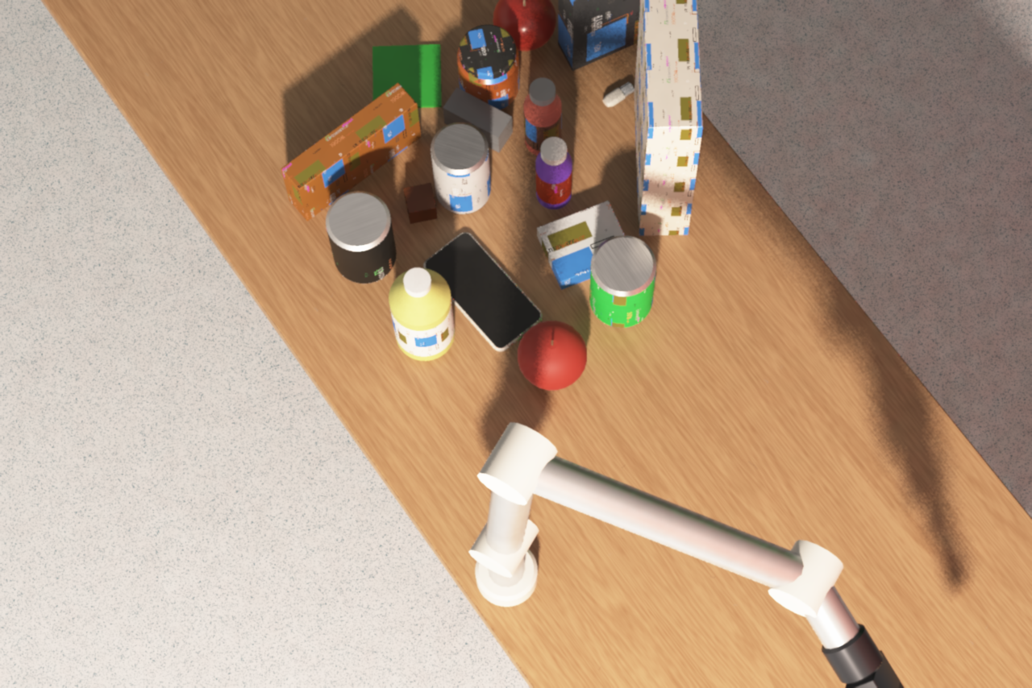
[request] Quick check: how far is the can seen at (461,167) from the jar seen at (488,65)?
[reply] 0.15 m.
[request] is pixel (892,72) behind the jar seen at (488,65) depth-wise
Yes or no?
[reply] Yes.
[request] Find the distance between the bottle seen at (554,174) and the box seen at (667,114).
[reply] 0.24 m.
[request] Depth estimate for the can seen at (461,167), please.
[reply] 2.64 m.
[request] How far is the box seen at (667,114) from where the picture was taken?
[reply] 2.47 m.
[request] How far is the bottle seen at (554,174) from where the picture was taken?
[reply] 2.67 m.
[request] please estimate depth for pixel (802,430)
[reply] 2.66 m.
